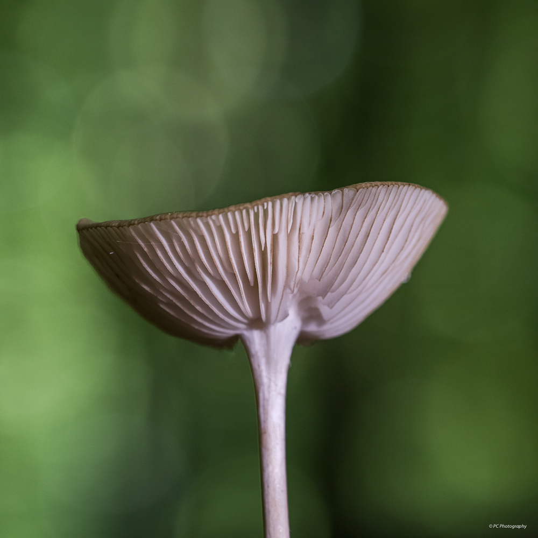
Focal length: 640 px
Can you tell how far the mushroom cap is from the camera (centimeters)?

8.4 centimetres

